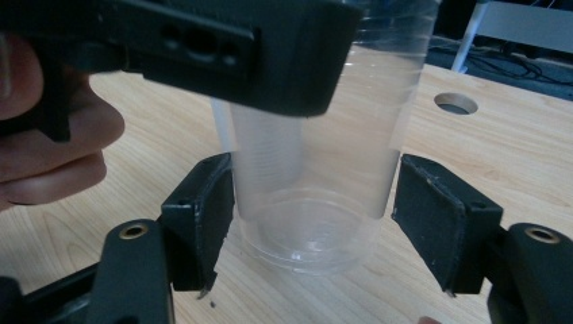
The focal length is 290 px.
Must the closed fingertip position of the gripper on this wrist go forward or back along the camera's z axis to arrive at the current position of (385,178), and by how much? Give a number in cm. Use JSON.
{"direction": "back", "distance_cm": 2.4}

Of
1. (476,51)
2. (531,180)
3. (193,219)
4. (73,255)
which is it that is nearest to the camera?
(193,219)

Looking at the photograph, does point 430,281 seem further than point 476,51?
No

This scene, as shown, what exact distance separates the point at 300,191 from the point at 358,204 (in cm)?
1.8

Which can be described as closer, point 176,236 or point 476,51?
point 176,236

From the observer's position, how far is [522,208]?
0.247m

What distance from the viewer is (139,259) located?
5.8 cm

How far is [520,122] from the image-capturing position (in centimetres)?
33.3

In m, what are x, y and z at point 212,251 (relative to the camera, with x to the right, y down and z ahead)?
(-0.020, 0.025, 0.082)

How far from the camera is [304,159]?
0.080 m

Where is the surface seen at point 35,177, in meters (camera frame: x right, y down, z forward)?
(-0.105, 0.007, 0.123)

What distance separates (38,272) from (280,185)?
23.6cm

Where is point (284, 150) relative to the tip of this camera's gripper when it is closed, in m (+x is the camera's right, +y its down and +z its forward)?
(-0.009, -0.010, -0.033)

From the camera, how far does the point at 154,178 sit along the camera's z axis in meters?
0.283

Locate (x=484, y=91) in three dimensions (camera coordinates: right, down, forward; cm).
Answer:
(26.1, -9.3, 38.3)

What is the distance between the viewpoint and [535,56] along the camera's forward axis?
167.3 cm

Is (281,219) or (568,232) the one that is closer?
(281,219)

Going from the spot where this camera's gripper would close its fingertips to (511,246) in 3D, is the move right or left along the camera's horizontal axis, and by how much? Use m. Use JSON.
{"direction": "right", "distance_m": 0.040}

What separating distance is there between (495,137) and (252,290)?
0.297 m

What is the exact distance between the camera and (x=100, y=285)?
52 mm

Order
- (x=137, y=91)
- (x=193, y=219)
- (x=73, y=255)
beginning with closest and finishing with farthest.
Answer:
(x=193, y=219)
(x=73, y=255)
(x=137, y=91)

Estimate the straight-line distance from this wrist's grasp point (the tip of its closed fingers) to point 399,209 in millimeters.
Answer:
35

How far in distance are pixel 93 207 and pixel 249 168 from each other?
0.239 meters

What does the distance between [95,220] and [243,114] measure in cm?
23.7

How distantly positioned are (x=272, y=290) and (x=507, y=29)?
166.4 centimetres

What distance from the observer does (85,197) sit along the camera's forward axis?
267 millimetres

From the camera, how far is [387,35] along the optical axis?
6.4 cm
